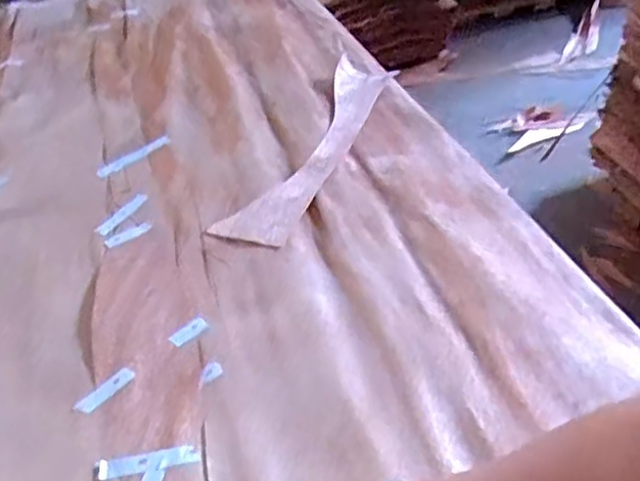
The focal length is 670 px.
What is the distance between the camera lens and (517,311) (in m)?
0.54

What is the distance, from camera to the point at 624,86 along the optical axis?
1.58 metres

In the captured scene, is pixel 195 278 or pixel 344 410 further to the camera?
pixel 195 278

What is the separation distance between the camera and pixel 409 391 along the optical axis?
0.48 m

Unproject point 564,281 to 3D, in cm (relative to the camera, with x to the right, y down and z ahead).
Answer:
(21.1, 3.6, 58.2)

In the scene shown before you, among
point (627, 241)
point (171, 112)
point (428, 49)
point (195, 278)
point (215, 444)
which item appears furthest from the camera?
point (428, 49)

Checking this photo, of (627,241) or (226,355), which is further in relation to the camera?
(627,241)

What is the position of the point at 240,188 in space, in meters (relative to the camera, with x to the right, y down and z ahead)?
(-0.078, -0.051, 0.664)

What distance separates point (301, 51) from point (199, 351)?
0.51 meters

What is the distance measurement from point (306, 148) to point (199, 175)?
0.12 m

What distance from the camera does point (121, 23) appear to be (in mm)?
959

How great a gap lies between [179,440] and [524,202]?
5.915ft

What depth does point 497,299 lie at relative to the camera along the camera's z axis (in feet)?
1.81

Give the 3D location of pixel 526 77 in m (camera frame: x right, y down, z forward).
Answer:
(0.723, -0.573, 2.367)

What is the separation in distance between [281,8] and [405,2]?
1.21 metres

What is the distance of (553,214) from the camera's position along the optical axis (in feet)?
6.78

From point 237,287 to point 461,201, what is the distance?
0.795 ft

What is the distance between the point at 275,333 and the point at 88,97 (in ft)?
1.46

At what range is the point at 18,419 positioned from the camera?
0.47 metres

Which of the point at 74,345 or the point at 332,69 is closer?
the point at 74,345

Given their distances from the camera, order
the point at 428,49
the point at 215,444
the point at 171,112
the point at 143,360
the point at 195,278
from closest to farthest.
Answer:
1. the point at 215,444
2. the point at 143,360
3. the point at 195,278
4. the point at 171,112
5. the point at 428,49

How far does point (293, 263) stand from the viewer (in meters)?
0.58

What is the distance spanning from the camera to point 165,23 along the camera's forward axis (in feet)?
3.11
